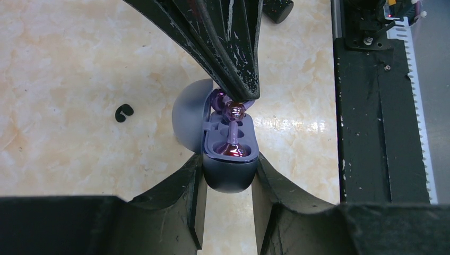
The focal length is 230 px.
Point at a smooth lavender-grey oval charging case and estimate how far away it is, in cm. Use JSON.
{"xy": [200, 126], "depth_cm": 10.3}
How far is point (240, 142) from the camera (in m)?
0.112
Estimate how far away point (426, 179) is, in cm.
31.7
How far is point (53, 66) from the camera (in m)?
0.343
